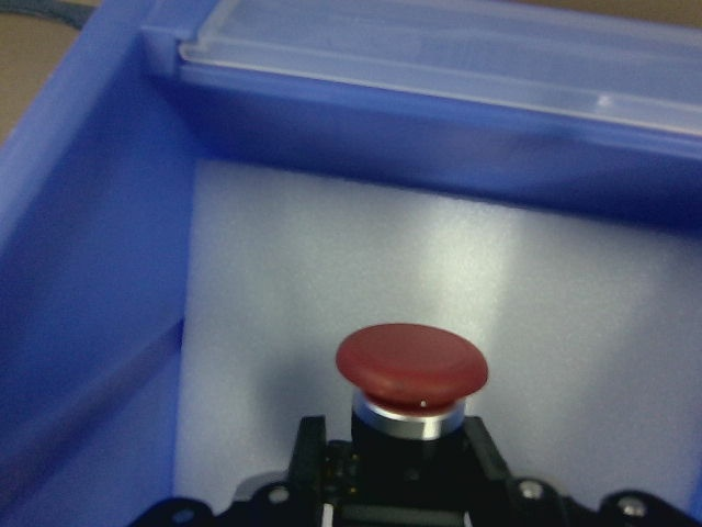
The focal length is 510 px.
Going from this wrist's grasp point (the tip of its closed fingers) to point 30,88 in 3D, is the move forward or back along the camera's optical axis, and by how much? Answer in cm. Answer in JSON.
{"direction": "forward", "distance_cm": 2.8}

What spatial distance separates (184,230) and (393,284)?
0.066 metres

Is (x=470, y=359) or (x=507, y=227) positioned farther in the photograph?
(x=507, y=227)

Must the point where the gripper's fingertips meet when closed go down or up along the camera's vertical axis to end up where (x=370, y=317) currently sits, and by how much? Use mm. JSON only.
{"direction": "up", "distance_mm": 40}

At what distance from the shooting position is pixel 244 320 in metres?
0.166

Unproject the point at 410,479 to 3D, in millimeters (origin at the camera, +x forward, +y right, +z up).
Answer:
(121, 14, -51)

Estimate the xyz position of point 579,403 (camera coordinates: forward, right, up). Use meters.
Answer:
(0.164, 0.073, -0.045)

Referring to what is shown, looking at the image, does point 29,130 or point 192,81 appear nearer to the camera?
point 29,130

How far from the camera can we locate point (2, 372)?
0.088 m

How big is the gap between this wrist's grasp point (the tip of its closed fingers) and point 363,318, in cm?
4.1

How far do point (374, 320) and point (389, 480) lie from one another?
0.178ft

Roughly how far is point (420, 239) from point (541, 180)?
0.127 ft

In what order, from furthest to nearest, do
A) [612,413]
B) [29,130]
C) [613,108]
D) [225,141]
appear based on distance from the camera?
[612,413], [225,141], [613,108], [29,130]

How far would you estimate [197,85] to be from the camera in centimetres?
11.7

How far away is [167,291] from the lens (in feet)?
0.490

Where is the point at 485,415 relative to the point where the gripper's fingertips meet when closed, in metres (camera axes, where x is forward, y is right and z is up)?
(0.007, 0.031, 0.008)

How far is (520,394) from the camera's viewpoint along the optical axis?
165 mm

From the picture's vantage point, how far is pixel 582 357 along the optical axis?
0.526ft

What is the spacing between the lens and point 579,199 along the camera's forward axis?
0.146 metres

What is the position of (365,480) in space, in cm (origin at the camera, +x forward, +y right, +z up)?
(12.1, 0.3, -5.2)

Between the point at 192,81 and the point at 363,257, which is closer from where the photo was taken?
the point at 192,81

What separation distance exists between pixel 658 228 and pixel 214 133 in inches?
5.21

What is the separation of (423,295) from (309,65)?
3.09 inches

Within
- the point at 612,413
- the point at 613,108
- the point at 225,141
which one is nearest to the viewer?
the point at 613,108

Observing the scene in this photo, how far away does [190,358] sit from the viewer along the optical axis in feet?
0.556

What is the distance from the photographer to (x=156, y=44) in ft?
0.369
